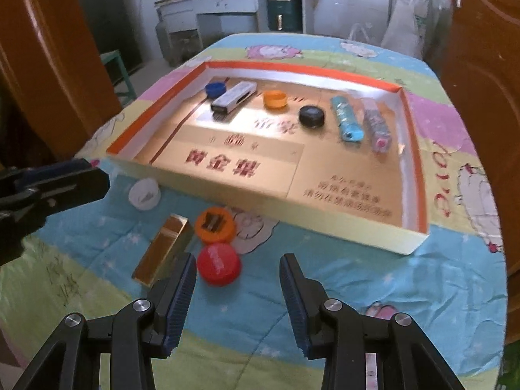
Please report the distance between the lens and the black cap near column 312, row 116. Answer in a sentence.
The camera is separated from the black cap near column 312, row 116 by 23.6 cm.

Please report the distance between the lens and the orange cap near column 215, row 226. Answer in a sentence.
The camera is separated from the orange cap near column 215, row 226 by 17.6 cm.

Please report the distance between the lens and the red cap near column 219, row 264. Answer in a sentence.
The camera is separated from the red cap near column 219, row 264 by 15.7 cm.

